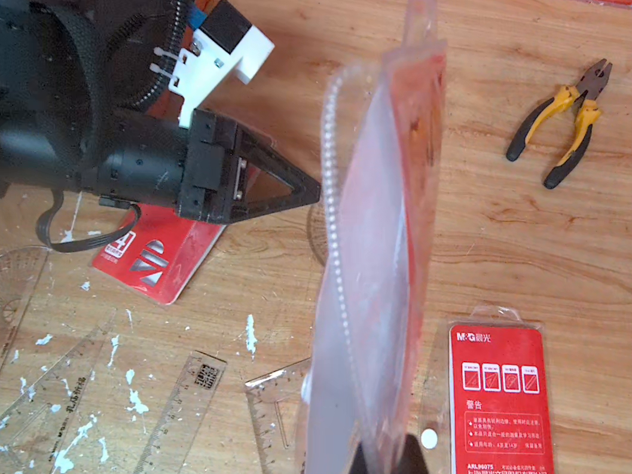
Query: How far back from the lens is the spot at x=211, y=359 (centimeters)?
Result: 33.4 centimeters.
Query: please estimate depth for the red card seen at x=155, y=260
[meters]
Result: 0.363 meters.
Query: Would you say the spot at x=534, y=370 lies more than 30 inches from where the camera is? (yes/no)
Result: No.
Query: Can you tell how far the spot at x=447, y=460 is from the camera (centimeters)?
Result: 28.9 centimeters.
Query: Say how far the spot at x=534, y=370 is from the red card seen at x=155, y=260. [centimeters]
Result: 32.2 centimeters.
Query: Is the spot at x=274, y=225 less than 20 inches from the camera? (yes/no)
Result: Yes.
